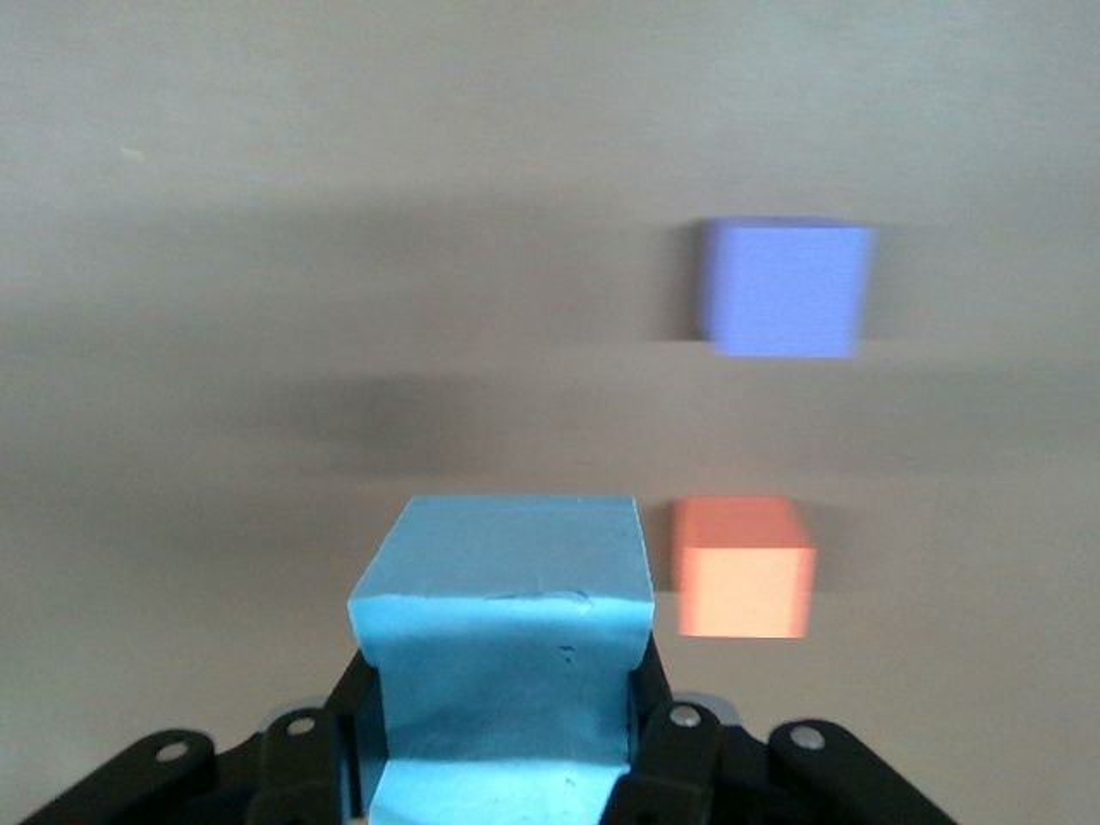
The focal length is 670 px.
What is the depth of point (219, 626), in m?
0.481
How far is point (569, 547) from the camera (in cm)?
15.7
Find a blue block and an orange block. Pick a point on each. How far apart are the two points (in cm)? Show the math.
Blue block: pixel (502, 609), depth ≈ 13.9 cm
Orange block: pixel (743, 562), depth ≈ 36.6 cm
Gap across the image ≈ 12.2 cm
Depth gap = 36.6 - 13.9 = 22.7 cm
Distance = √(gap across the image² + depth gap²) = √(12.2² + 22.7²) = 25.8 cm
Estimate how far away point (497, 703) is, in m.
0.144
